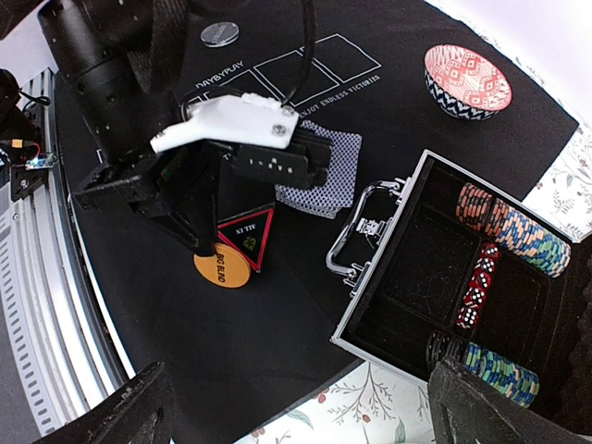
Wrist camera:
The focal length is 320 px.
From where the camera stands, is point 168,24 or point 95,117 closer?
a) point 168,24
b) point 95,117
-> a
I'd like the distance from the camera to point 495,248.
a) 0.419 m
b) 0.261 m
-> b
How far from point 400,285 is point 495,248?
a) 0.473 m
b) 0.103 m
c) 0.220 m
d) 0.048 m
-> b
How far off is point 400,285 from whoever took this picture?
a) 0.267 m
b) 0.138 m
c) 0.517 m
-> a
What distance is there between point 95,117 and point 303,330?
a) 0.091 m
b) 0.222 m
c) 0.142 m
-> b
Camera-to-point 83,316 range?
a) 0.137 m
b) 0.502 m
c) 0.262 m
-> c
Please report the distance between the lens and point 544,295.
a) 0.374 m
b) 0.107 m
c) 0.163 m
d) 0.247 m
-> d
